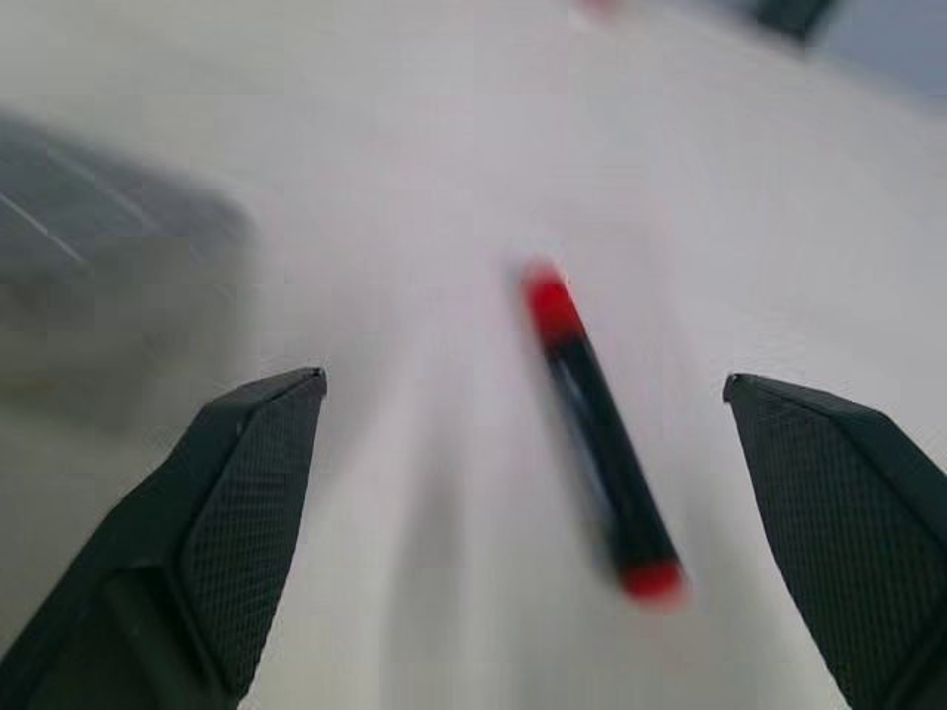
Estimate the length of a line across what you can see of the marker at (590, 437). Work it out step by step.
Real span ≈ 2.0 cm
Edges: (570, 445), (623, 424)
Span in pixels = √((623 - 570)² + (445 - 424)²) = 57 px
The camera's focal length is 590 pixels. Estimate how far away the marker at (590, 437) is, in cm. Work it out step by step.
Depth = focal length × real span / span in pixels = 590 × 2.0 / 57 = 20.7 cm
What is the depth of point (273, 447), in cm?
7.8
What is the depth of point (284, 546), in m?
0.082
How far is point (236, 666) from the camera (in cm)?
6.7
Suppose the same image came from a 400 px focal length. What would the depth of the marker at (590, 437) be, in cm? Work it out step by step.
Depth = focal length × real span / span in pixels = 400 × 2.0 / 57 = 14.0 cm
